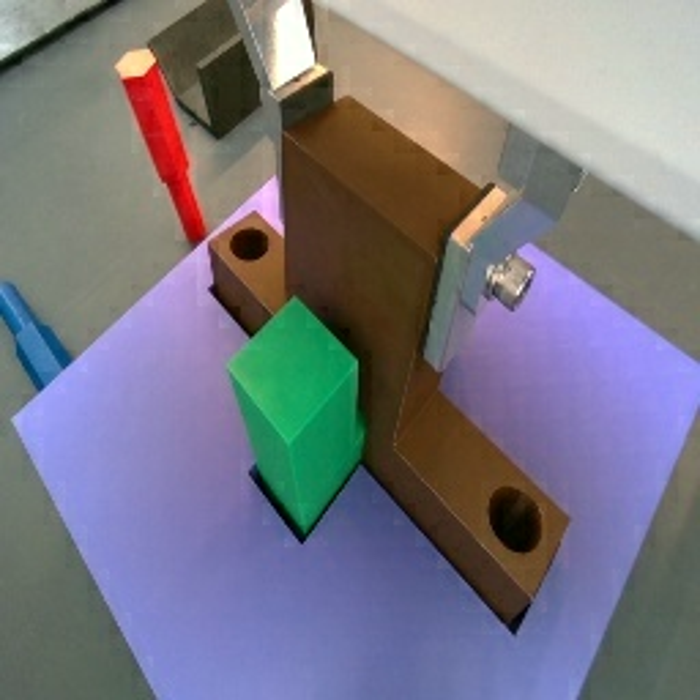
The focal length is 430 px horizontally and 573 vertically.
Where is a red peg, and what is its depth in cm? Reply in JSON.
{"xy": [140, 75], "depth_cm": 22.8}
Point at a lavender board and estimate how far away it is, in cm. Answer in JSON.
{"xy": [140, 447], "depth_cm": 18.8}
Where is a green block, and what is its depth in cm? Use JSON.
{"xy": [296, 384], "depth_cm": 13.4}
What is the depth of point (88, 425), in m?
0.194
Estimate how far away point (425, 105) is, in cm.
36.6
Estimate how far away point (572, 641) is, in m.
0.151
